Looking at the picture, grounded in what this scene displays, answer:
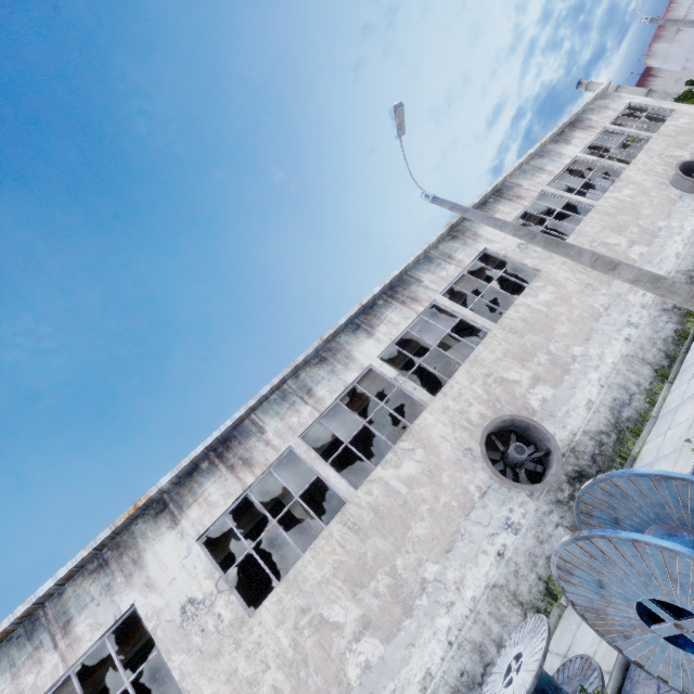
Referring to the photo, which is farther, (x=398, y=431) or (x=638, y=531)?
(x=398, y=431)

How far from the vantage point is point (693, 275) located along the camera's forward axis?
13914mm

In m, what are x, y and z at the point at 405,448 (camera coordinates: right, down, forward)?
(1.84, 3.22, 11.03)

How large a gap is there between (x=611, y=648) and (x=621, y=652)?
2858 mm

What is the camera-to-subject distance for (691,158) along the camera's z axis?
17.4m

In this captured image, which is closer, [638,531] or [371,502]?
[638,531]

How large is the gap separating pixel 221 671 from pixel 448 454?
799cm

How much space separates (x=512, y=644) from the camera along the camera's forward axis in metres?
6.68

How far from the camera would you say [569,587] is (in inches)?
151

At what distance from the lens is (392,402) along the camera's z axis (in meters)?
25.5

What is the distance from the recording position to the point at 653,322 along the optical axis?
42.1 ft

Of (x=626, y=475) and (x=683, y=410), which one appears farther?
(x=683, y=410)

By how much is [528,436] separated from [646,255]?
1044 centimetres

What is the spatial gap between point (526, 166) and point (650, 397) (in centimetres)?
1462

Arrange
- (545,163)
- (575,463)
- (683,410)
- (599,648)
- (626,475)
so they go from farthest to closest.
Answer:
(545,163) → (575,463) → (683,410) → (599,648) → (626,475)

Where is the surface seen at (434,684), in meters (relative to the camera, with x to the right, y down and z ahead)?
(1.98, 7.67, 7.88)

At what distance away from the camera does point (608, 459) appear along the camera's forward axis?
10273mm

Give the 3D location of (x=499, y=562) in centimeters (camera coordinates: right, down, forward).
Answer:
(399, 563, 908)

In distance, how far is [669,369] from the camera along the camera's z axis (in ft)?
38.5

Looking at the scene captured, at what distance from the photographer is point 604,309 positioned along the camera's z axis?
43.9ft

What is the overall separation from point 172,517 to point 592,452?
1279 cm

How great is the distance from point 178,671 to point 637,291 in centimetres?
1932

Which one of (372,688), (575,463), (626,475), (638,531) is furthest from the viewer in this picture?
(575,463)
